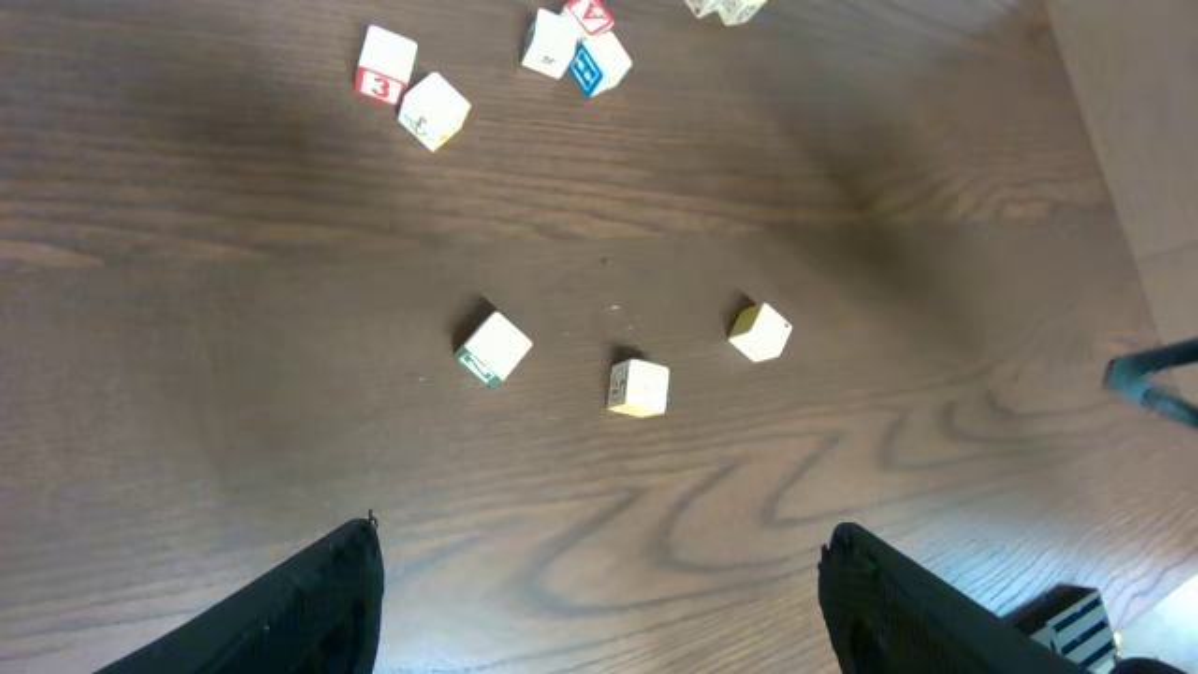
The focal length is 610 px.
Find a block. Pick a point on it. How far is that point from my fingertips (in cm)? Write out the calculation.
Where the fingertips would meet: pixel (597, 553), depth ≈ 9.5 cm
Block: pixel (493, 352), depth ≈ 35.7 cm
Ahead = object depth - fingertip depth = 35.7 - 9.5 = 26.2 cm
Right of the fingertips ≈ -6.4 cm
Down from the fingertips ≈ -2.5 cm
Straight-line distance = √(ahead² + right² + down²) = √(26.2² + (-6.4)² + (-2.5)²) = 27.1 cm
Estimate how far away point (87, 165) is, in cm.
31.4
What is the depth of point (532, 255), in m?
0.416
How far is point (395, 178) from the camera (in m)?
0.385
